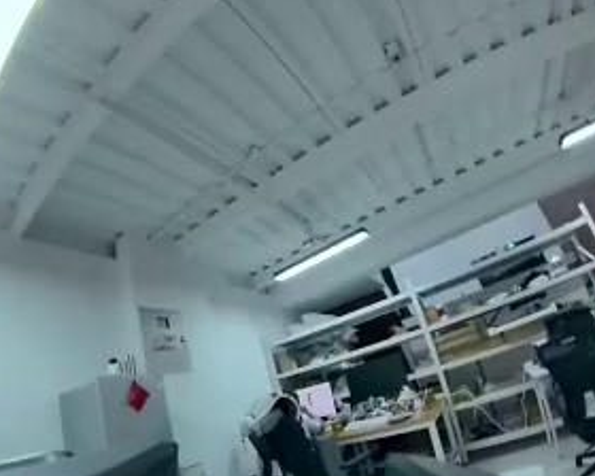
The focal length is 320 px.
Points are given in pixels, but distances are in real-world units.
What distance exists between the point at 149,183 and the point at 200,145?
1.865 ft

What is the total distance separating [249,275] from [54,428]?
3025 millimetres

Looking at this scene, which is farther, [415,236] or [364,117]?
[415,236]

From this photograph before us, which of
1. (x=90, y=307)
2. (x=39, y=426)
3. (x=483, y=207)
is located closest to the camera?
(x=39, y=426)

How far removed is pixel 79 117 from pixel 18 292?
57.90 inches

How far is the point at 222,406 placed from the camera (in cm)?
290.8

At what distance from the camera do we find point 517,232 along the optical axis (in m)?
3.583

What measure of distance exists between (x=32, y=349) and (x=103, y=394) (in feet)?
2.756

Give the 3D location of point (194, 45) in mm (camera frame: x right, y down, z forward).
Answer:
(-611, -1202, 1848)

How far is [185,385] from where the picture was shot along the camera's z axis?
2713 millimetres

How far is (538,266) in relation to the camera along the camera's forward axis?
2.995 metres

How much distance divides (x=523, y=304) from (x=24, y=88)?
14.210 ft

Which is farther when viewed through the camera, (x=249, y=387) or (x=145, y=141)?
(x=249, y=387)

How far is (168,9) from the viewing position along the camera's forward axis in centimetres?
154.3

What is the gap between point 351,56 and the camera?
2193 mm

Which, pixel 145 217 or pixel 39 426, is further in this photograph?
pixel 145 217

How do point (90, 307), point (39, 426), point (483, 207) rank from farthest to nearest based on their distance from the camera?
1. point (483, 207)
2. point (90, 307)
3. point (39, 426)

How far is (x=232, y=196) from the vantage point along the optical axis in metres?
3.108

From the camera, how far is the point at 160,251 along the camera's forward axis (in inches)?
130.42

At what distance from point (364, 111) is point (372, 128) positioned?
0.169 meters

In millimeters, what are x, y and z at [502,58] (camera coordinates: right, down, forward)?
(1636, -1499, 2295)

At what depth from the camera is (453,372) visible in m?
2.946

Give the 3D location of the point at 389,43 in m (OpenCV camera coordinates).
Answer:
(0.648, -1.385, 2.149)
